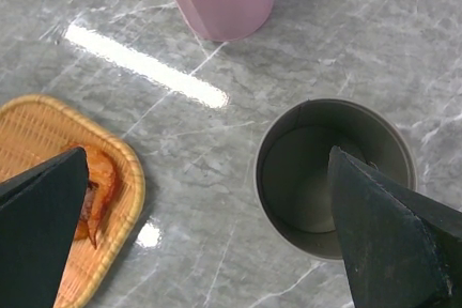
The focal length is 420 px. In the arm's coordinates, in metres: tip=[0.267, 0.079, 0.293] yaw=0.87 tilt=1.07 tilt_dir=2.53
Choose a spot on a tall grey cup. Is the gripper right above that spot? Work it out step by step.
Tall grey cup: pixel (297, 179)
Where the gripper would land: (259, 178)
Error right in the picture ≈ 0.036 m
Error up in the picture ≈ -0.001 m
Picture right, in the arm's axes = (cos(yaw), sin(yaw)) = (cos(0.87), sin(0.87)) = (0.645, 0.764)
Picture up, in the arm's axes = (-sin(yaw), cos(yaw)) = (-0.764, 0.645)
Move = error right × picture right + error up × picture up = 0.036 × (0.645, 0.764) + (-0.001) × (-0.764, 0.645) = (0.024, 0.027) m
New position = tip + move = (0.267, 0.079) + (0.024, 0.027) = (0.291, 0.106) m
Length of the move = √(0.024² + 0.027²) = 0.036 m
Lined up (within 0.02 m)? 0.036 ≥ 0.02, so no
